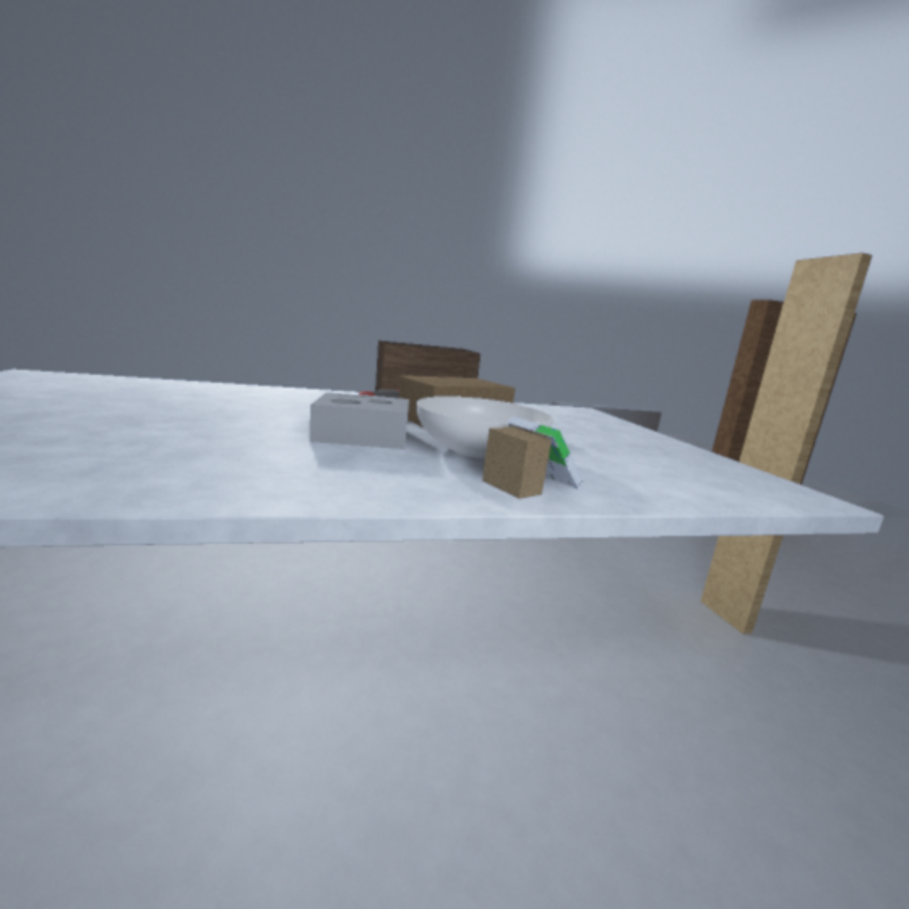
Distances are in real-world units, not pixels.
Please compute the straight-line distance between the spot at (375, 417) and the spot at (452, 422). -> 5.4 in
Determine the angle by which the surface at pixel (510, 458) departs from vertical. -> 0°
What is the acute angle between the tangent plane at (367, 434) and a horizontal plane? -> 90°
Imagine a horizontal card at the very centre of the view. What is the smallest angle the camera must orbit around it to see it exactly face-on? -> 75°
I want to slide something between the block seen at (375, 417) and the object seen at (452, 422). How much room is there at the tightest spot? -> 0.6 in
